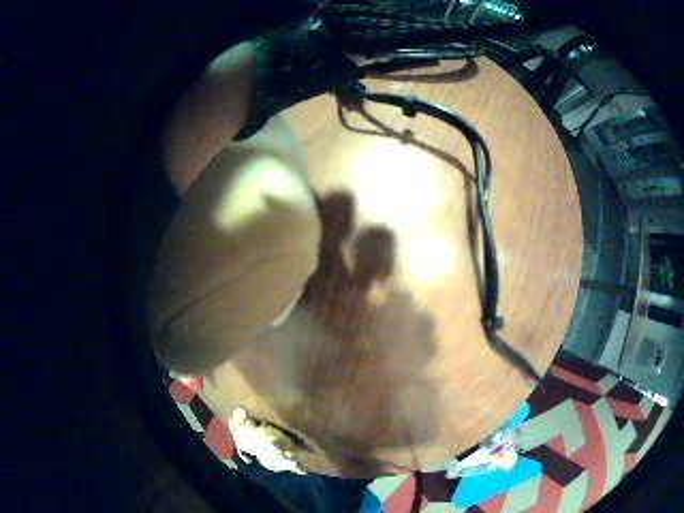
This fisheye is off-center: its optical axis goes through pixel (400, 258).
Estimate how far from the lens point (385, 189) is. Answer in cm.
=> 10.1 cm, roughly.
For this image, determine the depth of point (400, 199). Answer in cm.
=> Somewhere near 10.1 cm.
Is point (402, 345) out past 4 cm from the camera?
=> Yes.
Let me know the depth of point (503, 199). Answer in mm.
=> The depth is 106 mm.
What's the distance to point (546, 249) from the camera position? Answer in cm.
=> 10.8 cm.
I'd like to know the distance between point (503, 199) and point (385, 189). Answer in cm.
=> Around 8.2 cm.
